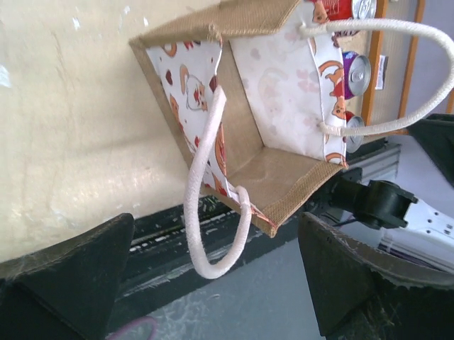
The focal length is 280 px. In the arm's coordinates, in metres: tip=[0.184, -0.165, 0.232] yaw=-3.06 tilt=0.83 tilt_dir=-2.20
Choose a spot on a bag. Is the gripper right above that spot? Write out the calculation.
Bag: pixel (268, 52)
Spot straight below the gripper: (187, 202)
Error right in the picture ≈ 0.174 m
Error up in the picture ≈ 0.122 m
Picture right, in the arm's axes = (cos(yaw), sin(yaw)) = (cos(-3.06), sin(-3.06)) = (-0.997, -0.082)
Picture up, in the arm's axes = (-sin(yaw), cos(yaw)) = (0.082, -0.997)
Move = error right × picture right + error up × picture up = 0.174 × (-0.997, -0.082) + 0.122 × (0.082, -0.997) = (-0.163, -0.136) m
New position = tip + move = (0.184, -0.165) + (-0.163, -0.136) = (0.021, -0.301) m
Length of the move = √((-0.163)² + (-0.136)²) = 0.212 m
Lined up (within 0.02 m)? 0.212 ≥ 0.02, so no
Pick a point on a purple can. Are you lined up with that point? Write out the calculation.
Purple can: pixel (357, 65)
Spot straight below the gripper: (187, 202)
Error right in the picture ≈ 0.300 m
Error up in the picture ≈ 0.115 m
Picture right, in the arm's axes = (cos(yaw), sin(yaw)) = (cos(-3.06), sin(-3.06)) = (-0.997, -0.082)
Picture up, in the arm's axes = (-sin(yaw), cos(yaw)) = (0.082, -0.997)
Move = error right × picture right + error up × picture up = 0.300 × (-0.997, -0.082) + 0.115 × (0.082, -0.997) = (-0.290, -0.139) m
New position = tip + move = (0.184, -0.165) + (-0.290, -0.139) = (-0.106, -0.304) m
Length of the move = √((-0.290)² + (-0.139)²) = 0.322 m
Lined up (within 0.02 m)? 0.322 ≥ 0.02, so no
